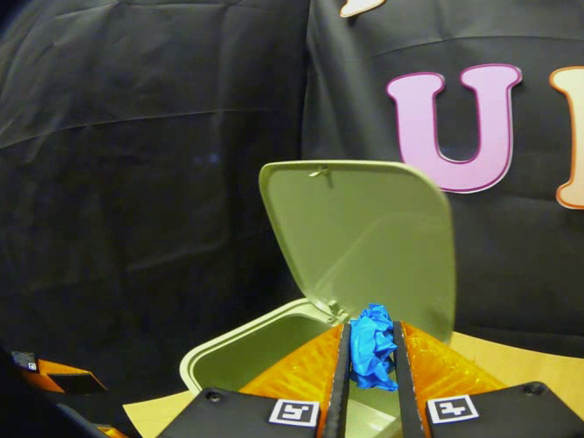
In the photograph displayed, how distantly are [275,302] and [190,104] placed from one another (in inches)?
30.29

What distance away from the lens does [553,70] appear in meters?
0.31

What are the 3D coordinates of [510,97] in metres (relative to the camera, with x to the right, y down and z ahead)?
(0.424, -0.290, 0.415)

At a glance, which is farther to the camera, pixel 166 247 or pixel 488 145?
pixel 166 247

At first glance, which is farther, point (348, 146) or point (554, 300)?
point (348, 146)

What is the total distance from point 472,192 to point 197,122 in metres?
0.74

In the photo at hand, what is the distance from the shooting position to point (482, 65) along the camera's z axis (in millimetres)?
440

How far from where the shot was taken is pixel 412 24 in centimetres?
54.8

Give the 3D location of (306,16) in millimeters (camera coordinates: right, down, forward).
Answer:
(-8, -864, 851)

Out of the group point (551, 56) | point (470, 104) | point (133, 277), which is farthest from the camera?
point (133, 277)

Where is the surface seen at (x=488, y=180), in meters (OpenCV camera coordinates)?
(0.408, -0.097, 0.505)

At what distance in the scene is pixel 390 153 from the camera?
2.332 ft

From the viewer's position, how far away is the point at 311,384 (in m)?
0.09

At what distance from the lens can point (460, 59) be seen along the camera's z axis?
0.48 meters

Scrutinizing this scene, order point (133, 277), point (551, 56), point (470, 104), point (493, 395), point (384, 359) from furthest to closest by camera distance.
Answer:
point (133, 277), point (470, 104), point (551, 56), point (384, 359), point (493, 395)

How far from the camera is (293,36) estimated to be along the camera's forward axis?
2.793 feet

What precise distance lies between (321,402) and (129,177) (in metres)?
0.78

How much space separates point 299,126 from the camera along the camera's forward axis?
3.092ft

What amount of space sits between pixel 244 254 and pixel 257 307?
22.0 centimetres

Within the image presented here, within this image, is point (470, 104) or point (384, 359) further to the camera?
point (470, 104)

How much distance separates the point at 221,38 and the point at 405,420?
997 millimetres

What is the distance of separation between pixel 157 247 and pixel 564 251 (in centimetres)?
97.8

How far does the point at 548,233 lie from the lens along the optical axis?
40.3cm
